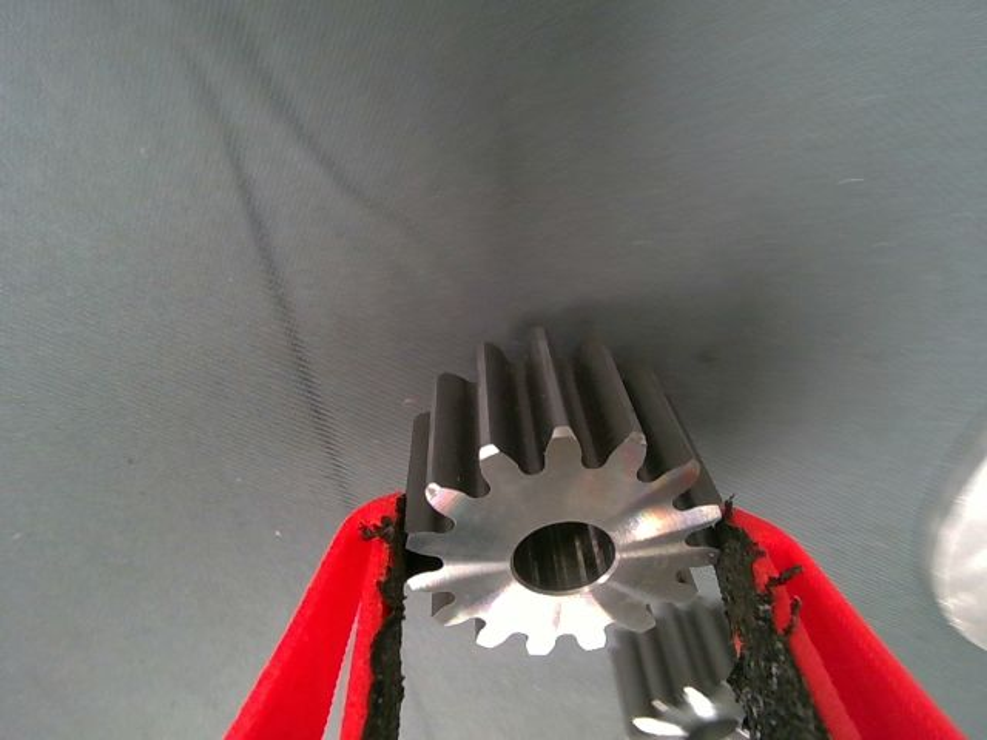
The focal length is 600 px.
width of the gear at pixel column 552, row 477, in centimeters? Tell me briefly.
Width-wise, the gear at pixel column 552, row 477 comes in at 4.5 centimeters.
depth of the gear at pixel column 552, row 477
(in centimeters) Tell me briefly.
The z-distance from the camera to the gear at pixel column 552, row 477 is 8.0 centimeters.
